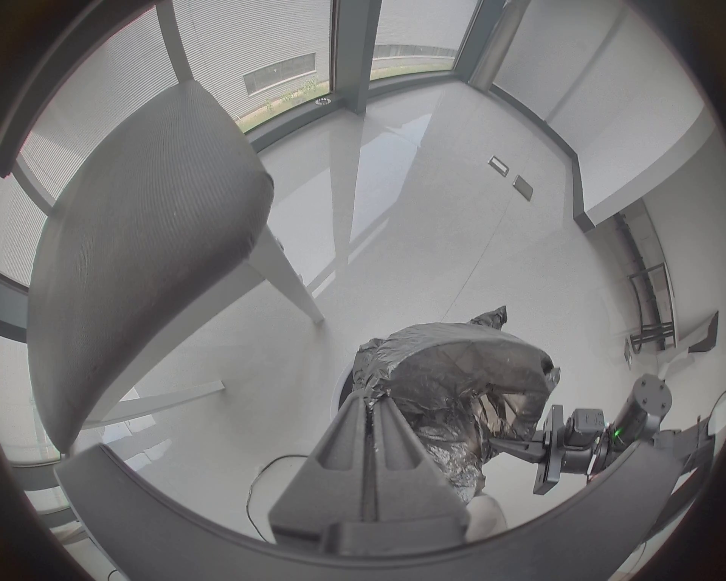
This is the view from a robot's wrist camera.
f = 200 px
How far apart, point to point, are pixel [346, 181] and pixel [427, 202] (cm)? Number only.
29
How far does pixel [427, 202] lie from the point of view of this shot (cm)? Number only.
63
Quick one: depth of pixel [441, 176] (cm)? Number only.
68
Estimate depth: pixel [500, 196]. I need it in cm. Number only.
70
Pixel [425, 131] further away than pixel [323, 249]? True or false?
True
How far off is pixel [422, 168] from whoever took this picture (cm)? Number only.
68
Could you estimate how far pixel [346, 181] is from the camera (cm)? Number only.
61
